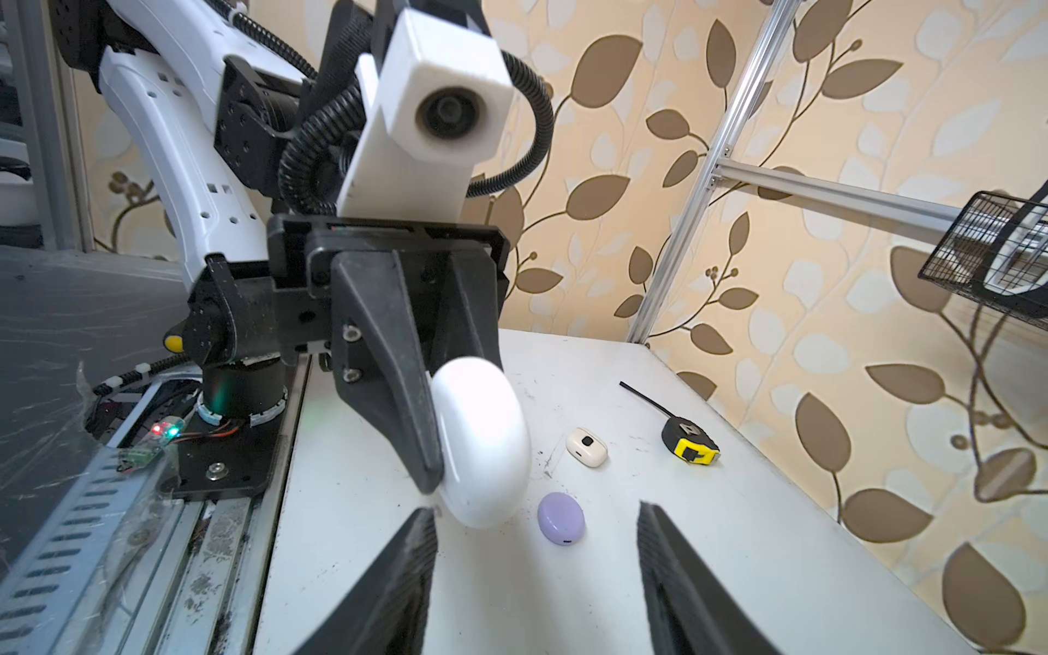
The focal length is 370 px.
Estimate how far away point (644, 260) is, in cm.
88.2
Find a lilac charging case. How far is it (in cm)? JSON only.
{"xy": [562, 522], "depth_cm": 37.5}
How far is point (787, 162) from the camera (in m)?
0.70
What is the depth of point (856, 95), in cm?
61.4
